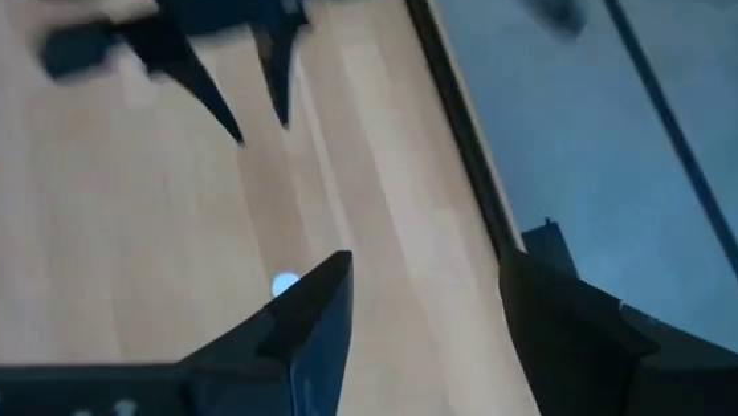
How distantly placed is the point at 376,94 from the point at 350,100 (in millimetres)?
32

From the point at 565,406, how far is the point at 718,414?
0.032 metres

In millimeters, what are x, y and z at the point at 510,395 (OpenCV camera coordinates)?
(149, 196, 444)

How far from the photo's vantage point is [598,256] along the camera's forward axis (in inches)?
57.27

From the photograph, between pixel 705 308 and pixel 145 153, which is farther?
pixel 705 308

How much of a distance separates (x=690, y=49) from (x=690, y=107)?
0.281 metres

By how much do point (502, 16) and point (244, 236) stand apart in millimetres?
1516

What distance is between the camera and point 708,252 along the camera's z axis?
1536 millimetres

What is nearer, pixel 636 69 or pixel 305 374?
pixel 305 374

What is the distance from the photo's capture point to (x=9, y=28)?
0.444 m

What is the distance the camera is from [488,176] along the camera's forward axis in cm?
47.8

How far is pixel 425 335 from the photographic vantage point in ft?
1.456

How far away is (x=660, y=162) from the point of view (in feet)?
5.192

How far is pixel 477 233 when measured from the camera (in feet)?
1.561

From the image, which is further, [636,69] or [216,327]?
[636,69]

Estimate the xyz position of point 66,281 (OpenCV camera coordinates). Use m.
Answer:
(-0.280, 0.068, 0.404)

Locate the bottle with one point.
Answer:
(282, 285)

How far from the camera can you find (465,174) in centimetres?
48.9
